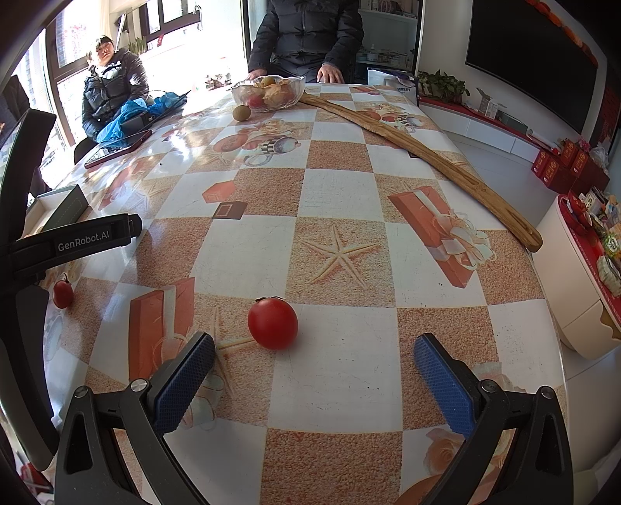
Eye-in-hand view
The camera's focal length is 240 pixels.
the red tomato at [273, 324] width across = 0.023 meters
depth reading for the red tomato at [273, 324] = 0.100 meters
the red tomato at [273, 324] → the long wooden stick at [428, 153] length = 0.224 meters
